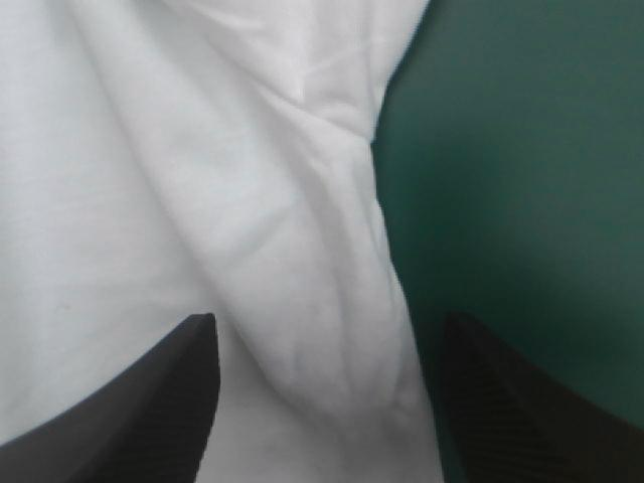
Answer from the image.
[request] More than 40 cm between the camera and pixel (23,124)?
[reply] No.
